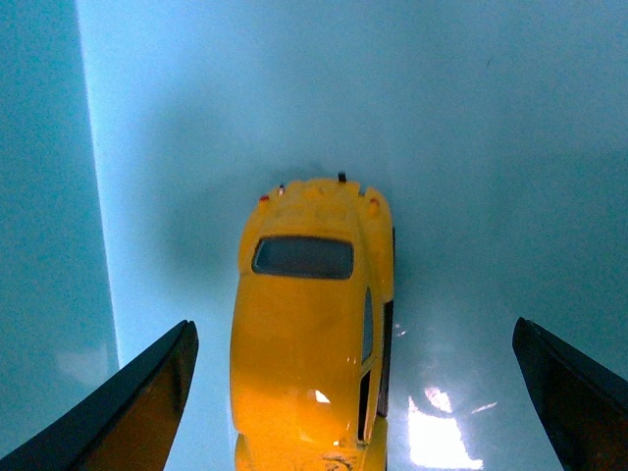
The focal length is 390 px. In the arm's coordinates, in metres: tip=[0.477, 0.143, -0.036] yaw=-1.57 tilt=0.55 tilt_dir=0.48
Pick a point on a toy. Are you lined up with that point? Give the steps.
Toy: at (312, 325)
Where the gripper would land: (347, 323)
Error right in the picture: about -0.007 m
Error up in the picture: about 0.002 m
Picture right, in the arm's axes = (cos(yaw), sin(yaw)) = (cos(-1.57), sin(-1.57)) = (0.001, -1.000)
Picture up, in the arm's axes = (-sin(yaw), cos(yaw)) = (1.000, 0.001)
Move = error right * picture right + error up * picture up = -0.007 * (0.001, -1.000) + 0.002 * (1.000, 0.001) = (0.002, 0.007) m
Target = tip + move = (0.477, 0.143) + (0.002, 0.007) = (0.479, 0.150) m
Distance to move = sqrt(0.002^2 + 0.007^2) = 0.007 m
Lined up (within 0.02 m)? 0.007 < 0.02, so yes
